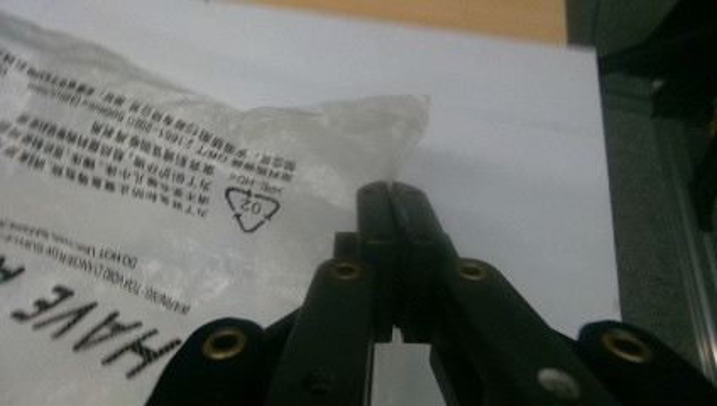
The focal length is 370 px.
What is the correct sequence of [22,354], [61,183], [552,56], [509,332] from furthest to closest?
[552,56]
[61,183]
[22,354]
[509,332]

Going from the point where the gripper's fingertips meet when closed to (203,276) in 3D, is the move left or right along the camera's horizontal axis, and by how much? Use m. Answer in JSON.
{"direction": "left", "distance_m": 0.057}

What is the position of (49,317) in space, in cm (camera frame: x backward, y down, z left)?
(-10.4, 3.3, 8.8)

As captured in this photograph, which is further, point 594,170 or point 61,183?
point 594,170

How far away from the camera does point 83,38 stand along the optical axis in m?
0.183

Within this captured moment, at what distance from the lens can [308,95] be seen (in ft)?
0.547

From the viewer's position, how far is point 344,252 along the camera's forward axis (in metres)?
0.087

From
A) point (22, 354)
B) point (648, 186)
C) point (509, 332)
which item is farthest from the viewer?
point (648, 186)

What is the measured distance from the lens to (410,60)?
0.584 feet

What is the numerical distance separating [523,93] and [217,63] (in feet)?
0.477

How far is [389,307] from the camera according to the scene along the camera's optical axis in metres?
0.084

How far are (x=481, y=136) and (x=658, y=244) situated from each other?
0.901m

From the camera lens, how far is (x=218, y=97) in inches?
6.55

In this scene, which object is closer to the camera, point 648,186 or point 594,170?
point 594,170

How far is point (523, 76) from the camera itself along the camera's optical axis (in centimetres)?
17.5

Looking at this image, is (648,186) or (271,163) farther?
(648,186)

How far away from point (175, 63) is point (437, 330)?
17.1cm

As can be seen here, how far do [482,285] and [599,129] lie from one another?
5.34 inches

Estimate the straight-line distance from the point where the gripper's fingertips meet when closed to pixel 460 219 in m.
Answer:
0.042

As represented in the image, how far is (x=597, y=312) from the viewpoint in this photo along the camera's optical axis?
128 mm

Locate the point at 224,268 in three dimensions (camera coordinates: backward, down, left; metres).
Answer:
(-0.117, 0.021, 0.043)

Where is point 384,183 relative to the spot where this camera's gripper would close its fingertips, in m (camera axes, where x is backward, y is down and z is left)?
(-0.010, -0.013, 0.000)

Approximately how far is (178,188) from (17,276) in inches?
2.08

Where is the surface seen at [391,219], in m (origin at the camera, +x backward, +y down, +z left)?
(-0.092, 0.004, -0.008)

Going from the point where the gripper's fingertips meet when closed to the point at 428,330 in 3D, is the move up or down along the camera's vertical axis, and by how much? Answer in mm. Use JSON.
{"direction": "down", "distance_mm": 22}

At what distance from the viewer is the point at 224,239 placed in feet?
0.412

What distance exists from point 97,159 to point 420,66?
5.70 inches
